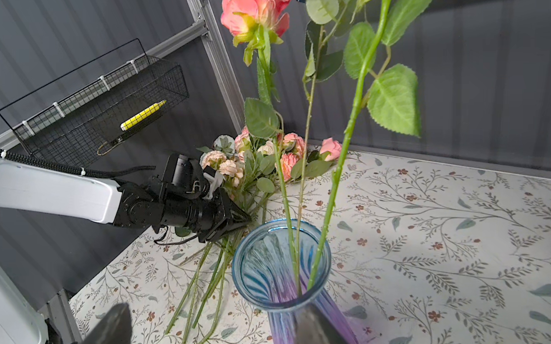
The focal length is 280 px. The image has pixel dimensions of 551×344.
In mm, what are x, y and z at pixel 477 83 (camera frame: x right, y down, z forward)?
(341, -147, 574)

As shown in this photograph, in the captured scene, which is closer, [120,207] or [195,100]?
[120,207]

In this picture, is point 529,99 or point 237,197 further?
point 237,197

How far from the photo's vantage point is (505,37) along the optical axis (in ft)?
1.69

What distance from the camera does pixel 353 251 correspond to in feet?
1.79

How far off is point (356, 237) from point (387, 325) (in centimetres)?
15.0

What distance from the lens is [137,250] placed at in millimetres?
688

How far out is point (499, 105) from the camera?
1.899 feet

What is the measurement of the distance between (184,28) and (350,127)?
2.446 feet

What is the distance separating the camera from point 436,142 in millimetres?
682

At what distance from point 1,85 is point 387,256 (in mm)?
815

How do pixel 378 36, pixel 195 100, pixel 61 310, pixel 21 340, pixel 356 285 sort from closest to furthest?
pixel 378 36 → pixel 21 340 → pixel 356 285 → pixel 61 310 → pixel 195 100

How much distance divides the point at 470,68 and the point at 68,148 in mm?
834

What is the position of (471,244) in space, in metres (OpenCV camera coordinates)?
(0.287, 0.101, 0.509)

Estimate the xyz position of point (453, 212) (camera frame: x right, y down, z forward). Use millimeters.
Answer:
(292, 62, 559)

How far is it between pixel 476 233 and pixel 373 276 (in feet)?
0.55

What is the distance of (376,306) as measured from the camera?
466mm

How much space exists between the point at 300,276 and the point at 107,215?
278 millimetres

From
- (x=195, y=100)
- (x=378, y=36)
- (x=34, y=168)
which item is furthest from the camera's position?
(x=195, y=100)

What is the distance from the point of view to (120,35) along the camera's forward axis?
0.65 metres

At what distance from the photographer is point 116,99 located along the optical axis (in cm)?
65.5

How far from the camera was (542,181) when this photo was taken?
56.5 centimetres

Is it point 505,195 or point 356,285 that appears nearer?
point 356,285
